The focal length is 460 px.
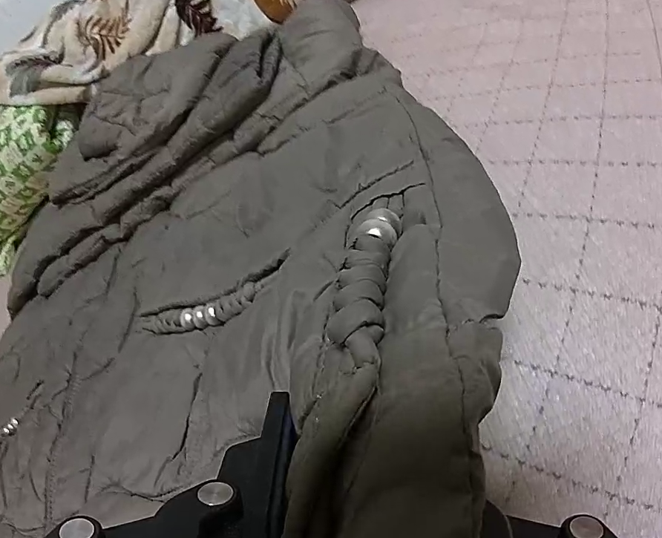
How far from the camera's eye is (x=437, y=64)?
0.320 m

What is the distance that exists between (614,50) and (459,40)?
14.0 cm

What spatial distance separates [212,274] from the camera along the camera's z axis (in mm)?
244

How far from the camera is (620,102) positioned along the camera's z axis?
7.46 inches

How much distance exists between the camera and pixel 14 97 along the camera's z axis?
62.4 centimetres

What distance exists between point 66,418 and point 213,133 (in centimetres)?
23.6

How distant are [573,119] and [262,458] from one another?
0.214 m

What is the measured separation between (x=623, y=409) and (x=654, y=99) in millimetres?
157

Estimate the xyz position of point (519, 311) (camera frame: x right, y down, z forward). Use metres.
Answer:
(0.073, 0.016, 0.166)

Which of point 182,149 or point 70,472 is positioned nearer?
point 70,472

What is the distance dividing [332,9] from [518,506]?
424mm

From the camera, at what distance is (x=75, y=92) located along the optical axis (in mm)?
632

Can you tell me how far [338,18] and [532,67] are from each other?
0.202m

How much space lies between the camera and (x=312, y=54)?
34.6 cm

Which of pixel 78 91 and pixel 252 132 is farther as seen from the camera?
pixel 78 91

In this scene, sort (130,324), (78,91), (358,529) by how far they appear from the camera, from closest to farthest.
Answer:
(358,529), (130,324), (78,91)

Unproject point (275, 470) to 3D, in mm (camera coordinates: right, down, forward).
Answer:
(-11, 41, 87)

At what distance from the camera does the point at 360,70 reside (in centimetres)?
32.6

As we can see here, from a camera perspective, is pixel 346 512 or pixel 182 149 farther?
pixel 182 149

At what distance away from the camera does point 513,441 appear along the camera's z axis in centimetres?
13.9

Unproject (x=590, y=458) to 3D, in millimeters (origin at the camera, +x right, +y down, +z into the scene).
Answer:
(85, 60, 122)

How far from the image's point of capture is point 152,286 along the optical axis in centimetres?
27.4

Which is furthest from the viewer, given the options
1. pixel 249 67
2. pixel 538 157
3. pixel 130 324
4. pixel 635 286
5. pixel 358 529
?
pixel 249 67
